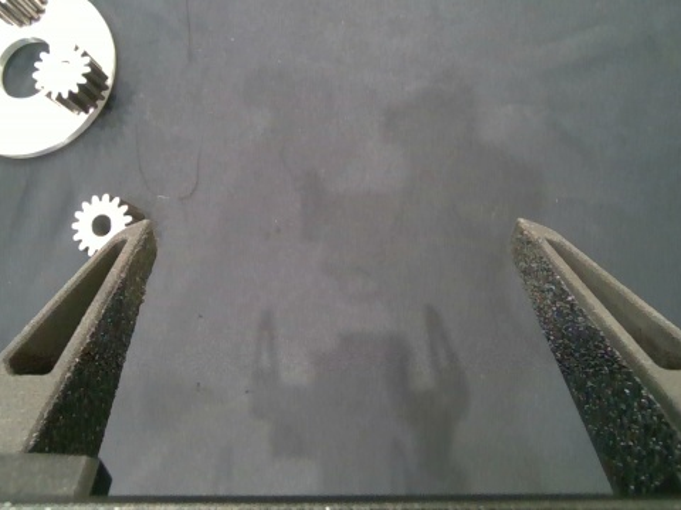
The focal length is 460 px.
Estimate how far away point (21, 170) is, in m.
0.345
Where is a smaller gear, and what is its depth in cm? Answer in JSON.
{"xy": [102, 217], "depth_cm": 30.5}
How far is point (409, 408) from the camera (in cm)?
28.1
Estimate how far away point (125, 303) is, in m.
0.106
